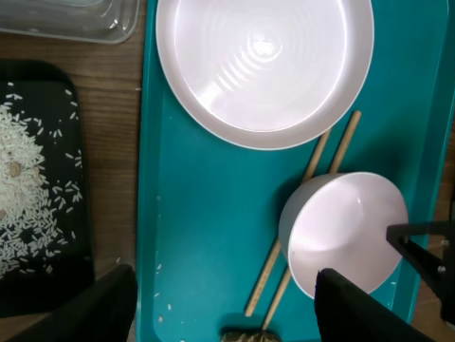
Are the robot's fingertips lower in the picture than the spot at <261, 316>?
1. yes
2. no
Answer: 2. no
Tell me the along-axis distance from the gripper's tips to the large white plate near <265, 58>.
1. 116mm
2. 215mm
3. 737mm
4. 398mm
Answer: 2. 215mm
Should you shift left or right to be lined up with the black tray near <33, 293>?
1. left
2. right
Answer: 1. left
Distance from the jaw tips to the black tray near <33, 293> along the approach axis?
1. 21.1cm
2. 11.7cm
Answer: 2. 11.7cm
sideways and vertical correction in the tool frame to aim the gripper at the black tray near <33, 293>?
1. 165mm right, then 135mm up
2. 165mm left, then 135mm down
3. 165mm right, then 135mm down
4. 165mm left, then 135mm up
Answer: 2. 165mm left, then 135mm down
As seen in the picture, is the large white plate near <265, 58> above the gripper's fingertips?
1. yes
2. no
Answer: 1. yes
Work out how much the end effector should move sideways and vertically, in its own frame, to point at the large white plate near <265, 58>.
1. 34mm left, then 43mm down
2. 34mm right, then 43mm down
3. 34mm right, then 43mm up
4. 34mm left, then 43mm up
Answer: 3. 34mm right, then 43mm up
